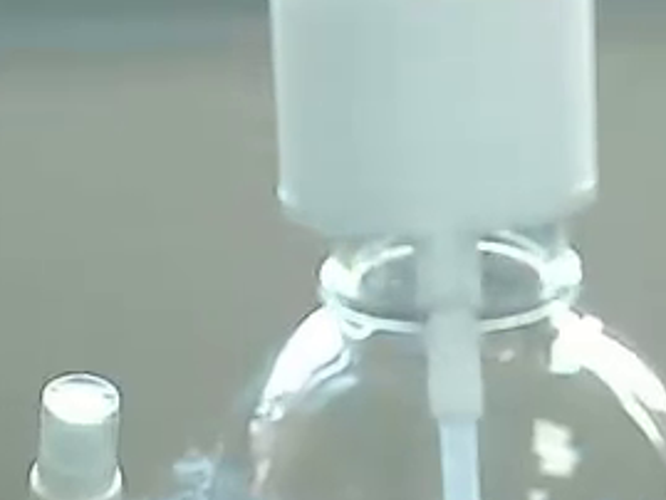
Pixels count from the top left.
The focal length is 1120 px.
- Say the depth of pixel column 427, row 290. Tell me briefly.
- I'd say 3.7 inches.
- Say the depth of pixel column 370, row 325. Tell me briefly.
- I'd say 3.9 inches.
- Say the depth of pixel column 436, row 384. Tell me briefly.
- I'd say 3.8 inches.
